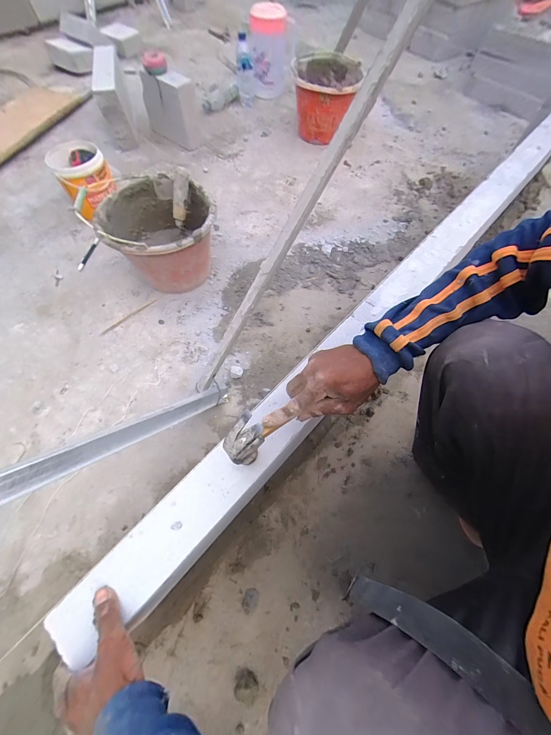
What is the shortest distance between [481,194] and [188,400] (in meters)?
0.861

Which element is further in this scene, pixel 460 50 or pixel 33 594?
pixel 460 50

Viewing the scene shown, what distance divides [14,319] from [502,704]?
3.719 feet

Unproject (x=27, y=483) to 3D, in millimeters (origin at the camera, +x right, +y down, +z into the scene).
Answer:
(-274, 128, 315)

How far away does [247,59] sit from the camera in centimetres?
122.6

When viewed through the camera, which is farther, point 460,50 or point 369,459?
point 460,50

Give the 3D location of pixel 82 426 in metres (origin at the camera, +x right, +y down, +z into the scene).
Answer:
(-0.441, 0.135, 0.650)

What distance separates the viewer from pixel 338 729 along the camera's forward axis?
0.186m

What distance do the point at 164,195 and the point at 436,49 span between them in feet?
6.828

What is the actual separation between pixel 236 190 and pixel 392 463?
3.440 ft

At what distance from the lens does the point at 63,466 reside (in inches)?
13.66

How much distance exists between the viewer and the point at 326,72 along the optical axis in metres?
1.187

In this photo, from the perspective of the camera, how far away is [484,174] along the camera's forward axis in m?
1.195

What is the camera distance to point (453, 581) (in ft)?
1.728

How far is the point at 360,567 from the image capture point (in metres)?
0.533

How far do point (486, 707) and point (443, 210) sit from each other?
1.253 metres

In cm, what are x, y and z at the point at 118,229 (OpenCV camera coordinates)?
(-42.2, -37.1, 76.4)

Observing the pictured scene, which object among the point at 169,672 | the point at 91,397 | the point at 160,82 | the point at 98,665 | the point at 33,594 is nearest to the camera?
the point at 98,665

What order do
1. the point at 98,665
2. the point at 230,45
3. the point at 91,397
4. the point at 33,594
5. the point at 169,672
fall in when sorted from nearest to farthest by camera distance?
1. the point at 98,665
2. the point at 169,672
3. the point at 33,594
4. the point at 91,397
5. the point at 230,45

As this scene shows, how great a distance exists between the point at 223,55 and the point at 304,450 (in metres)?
2.325

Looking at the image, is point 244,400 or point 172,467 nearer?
point 172,467

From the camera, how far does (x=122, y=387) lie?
0.692 meters

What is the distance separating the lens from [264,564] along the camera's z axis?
0.535m
